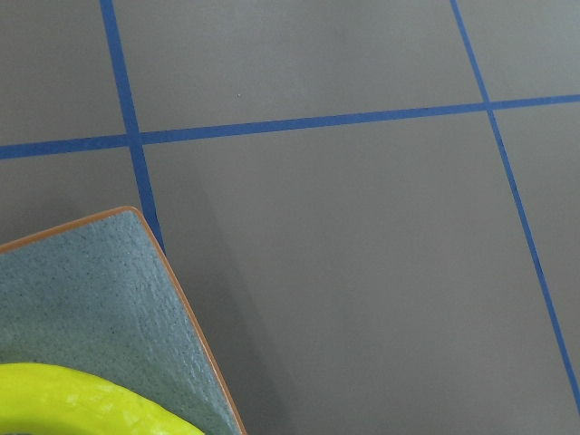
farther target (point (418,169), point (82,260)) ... Point (418,169)
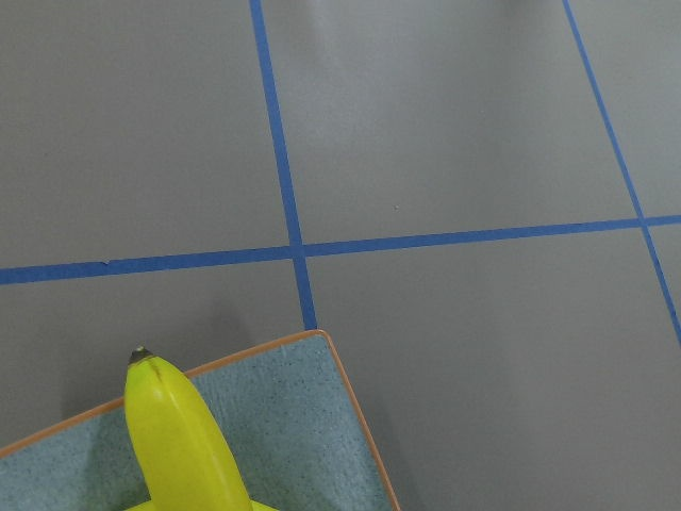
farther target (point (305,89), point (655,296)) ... Point (655,296)
